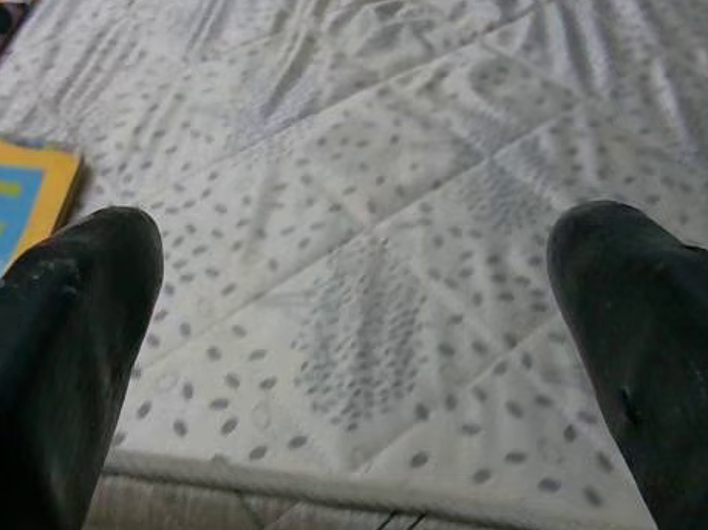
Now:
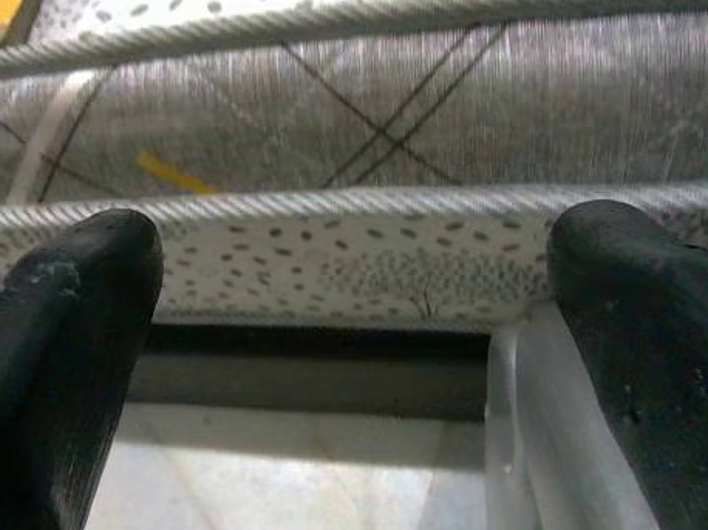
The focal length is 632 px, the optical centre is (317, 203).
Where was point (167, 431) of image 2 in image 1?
out of view
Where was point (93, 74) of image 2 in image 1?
hidden
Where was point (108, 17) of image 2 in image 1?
hidden
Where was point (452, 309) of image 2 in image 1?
out of view
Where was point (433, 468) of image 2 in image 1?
out of view
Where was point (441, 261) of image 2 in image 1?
out of view
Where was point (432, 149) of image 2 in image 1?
out of view
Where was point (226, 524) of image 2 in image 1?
out of view
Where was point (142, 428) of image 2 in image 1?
out of view
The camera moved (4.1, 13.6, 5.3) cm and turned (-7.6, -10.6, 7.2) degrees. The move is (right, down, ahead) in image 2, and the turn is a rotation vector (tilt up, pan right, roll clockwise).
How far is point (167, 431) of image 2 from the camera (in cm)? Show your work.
Match in image 1: out of view, so can't triangulate
Depth ≈ 57.1 cm
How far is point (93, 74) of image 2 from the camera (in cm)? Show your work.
Match in image 1: hidden, so can't triangulate
Depth ≈ 23.8 cm
